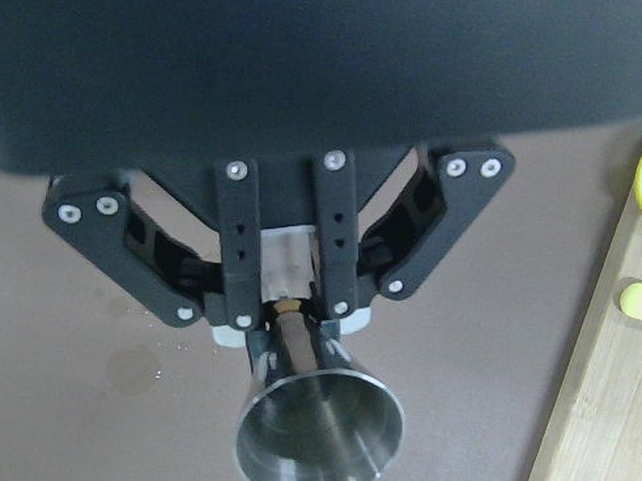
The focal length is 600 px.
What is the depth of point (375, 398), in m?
0.196
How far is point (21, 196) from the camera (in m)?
0.336
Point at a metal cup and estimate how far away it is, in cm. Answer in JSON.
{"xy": [318, 434], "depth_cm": 21.1}
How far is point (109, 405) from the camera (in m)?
0.354
